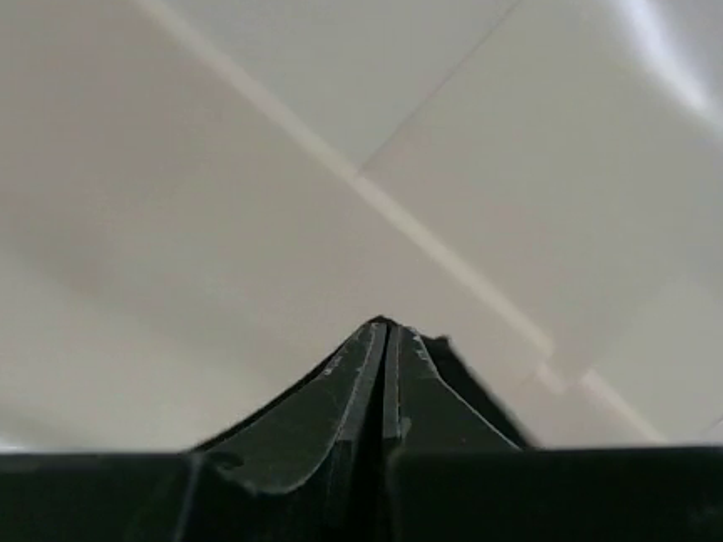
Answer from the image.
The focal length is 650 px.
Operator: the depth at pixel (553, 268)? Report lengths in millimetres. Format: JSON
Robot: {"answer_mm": 1049}
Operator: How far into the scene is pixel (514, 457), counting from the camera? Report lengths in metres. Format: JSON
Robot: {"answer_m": 0.033}
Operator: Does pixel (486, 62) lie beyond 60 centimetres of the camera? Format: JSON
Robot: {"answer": true}
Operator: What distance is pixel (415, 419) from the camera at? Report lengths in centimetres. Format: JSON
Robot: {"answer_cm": 8.8}
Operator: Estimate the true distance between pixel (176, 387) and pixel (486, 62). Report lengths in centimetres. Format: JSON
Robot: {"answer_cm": 61.0}
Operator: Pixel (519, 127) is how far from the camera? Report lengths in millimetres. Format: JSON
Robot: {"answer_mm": 900}
